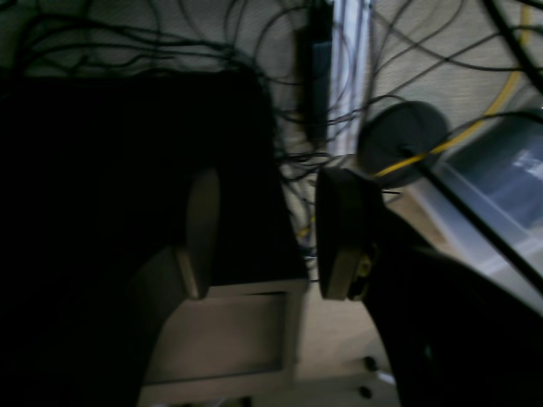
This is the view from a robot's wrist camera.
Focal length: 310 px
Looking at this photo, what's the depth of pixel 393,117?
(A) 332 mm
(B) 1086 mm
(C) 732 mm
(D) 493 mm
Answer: (A) 332 mm
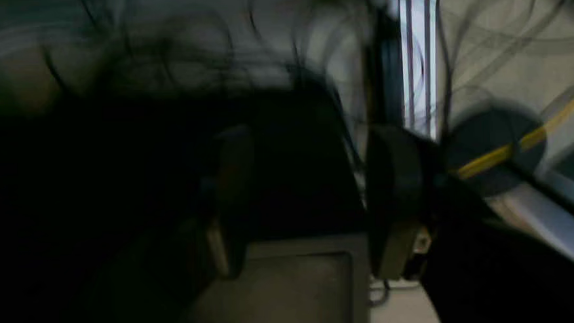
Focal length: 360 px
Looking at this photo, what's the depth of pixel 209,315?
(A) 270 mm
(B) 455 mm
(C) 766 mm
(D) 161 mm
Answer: (A) 270 mm
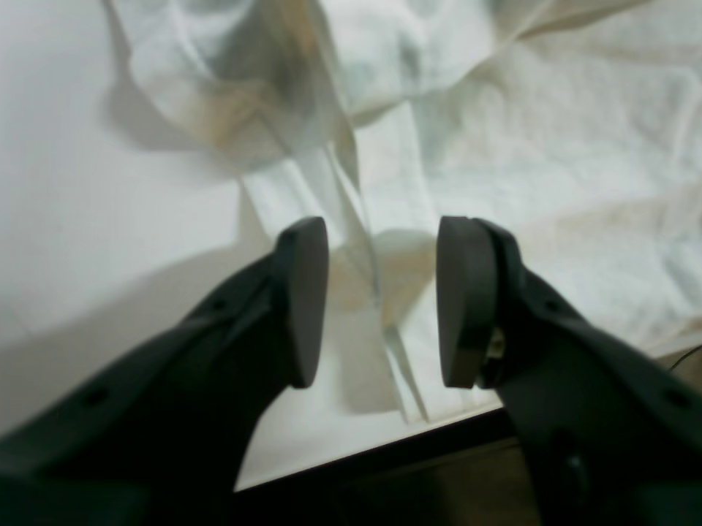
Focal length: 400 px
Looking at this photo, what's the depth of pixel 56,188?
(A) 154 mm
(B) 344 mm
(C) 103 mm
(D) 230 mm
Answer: (A) 154 mm
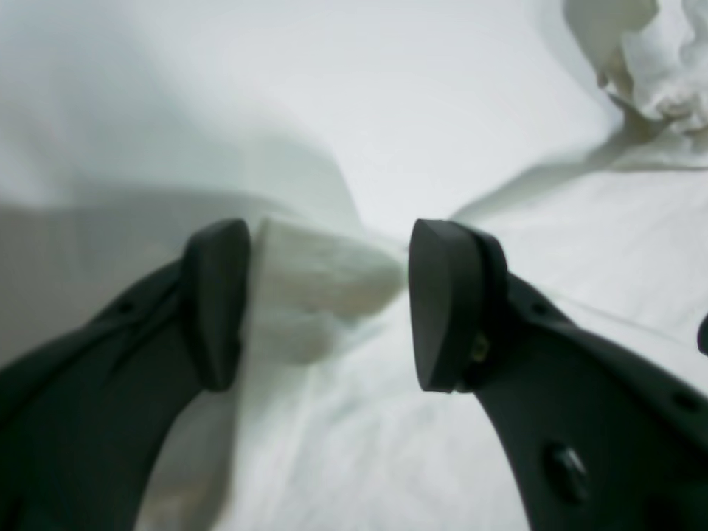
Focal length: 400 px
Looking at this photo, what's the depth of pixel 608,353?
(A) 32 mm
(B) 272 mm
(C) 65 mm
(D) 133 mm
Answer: (C) 65 mm
